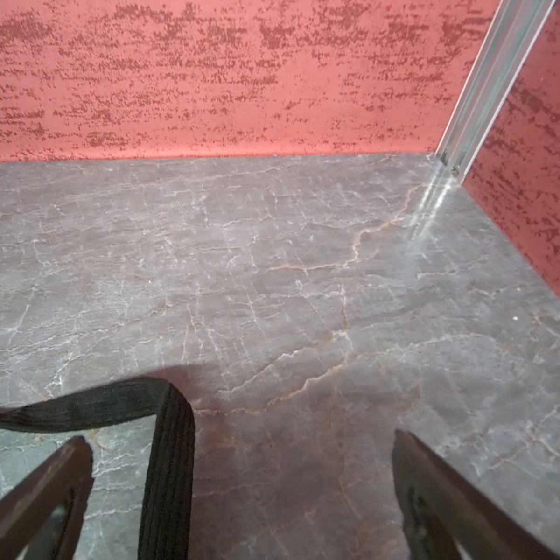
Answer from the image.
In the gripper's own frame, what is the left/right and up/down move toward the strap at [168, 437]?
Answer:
0.036 meters left, then 0.056 meters down.
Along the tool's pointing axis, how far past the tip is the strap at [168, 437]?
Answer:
0.048 meters.
